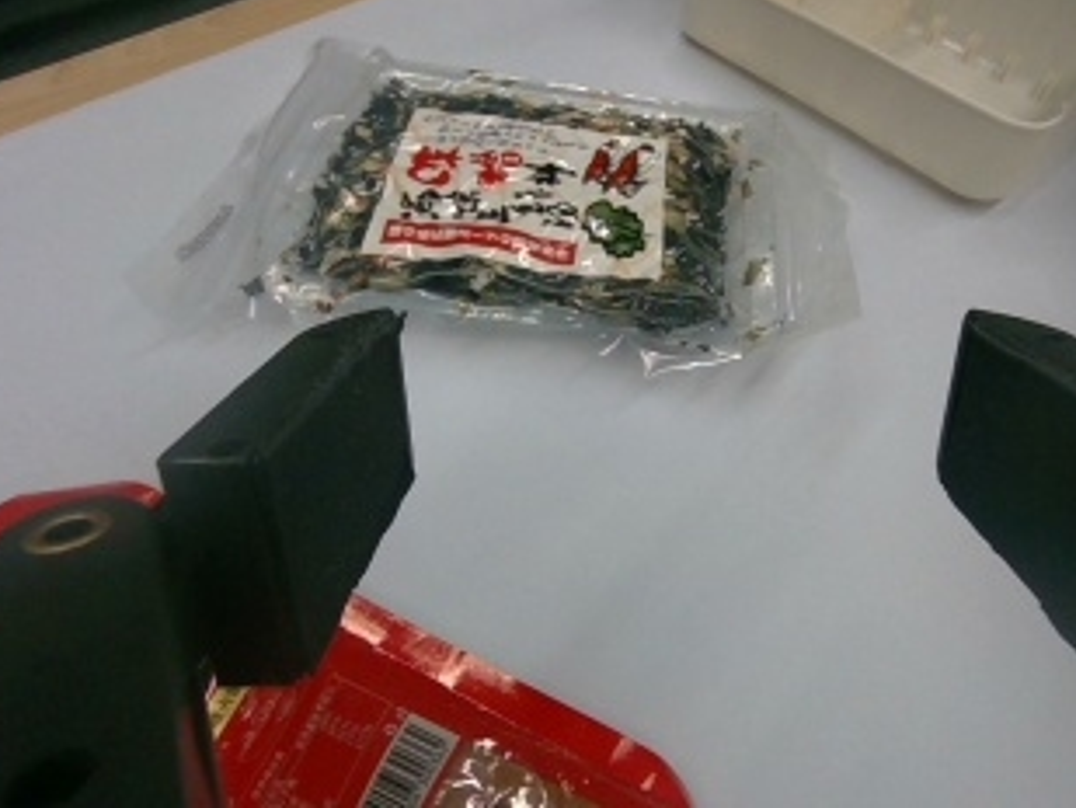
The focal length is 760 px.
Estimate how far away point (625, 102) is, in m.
0.380
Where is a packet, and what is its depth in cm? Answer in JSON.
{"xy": [437, 189], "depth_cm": 31.9}
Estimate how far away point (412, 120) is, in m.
0.347
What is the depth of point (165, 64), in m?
0.389
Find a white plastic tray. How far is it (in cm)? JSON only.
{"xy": [966, 67], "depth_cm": 44.8}
